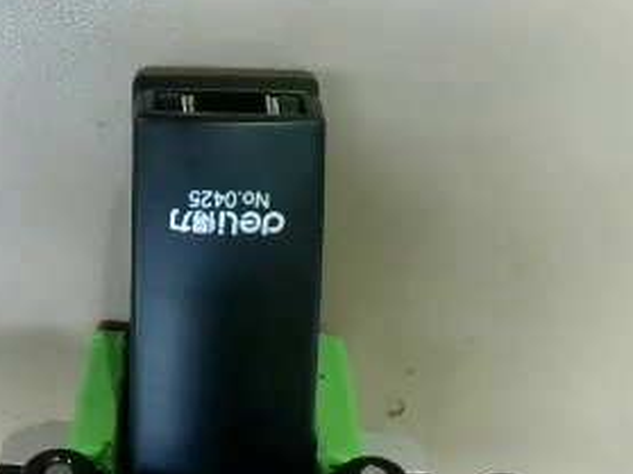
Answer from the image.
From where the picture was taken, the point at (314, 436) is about 11.5 centimetres away.
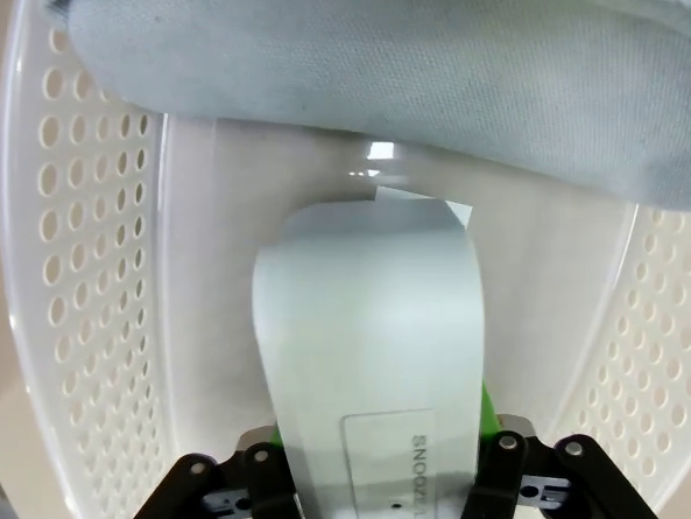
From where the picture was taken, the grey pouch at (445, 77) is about 8.8 centimetres away.
